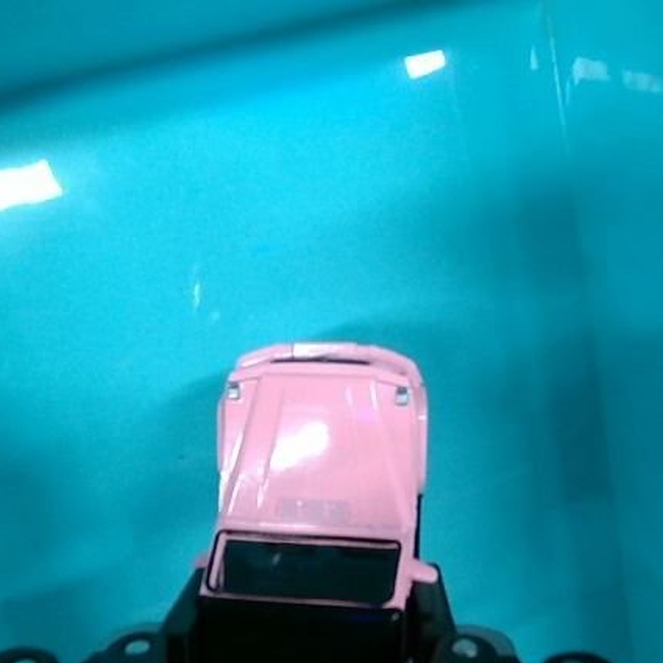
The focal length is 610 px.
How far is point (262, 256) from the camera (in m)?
0.186
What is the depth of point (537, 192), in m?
0.192
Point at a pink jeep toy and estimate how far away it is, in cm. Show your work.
Pixel: (320, 420)
Edge pixels: (314, 604), (329, 343)
Size in the image = √((329 − 314)² + (604 − 343)²) = 261 px
True size ≈ 6.1 cm
Distance = focal length × true size / size in the image = 610 × 6.1 / 261 = 14.3 cm
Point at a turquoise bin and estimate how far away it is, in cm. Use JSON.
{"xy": [581, 203], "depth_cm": 19.1}
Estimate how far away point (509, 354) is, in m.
0.204
